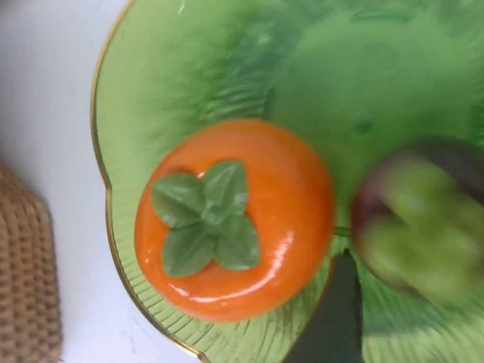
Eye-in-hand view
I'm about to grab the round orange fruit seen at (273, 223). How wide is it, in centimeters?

7.7

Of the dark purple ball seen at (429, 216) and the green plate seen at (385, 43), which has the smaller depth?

dark purple ball

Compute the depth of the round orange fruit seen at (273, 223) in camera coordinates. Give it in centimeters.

19.5

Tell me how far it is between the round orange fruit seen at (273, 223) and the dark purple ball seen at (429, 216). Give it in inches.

2.4

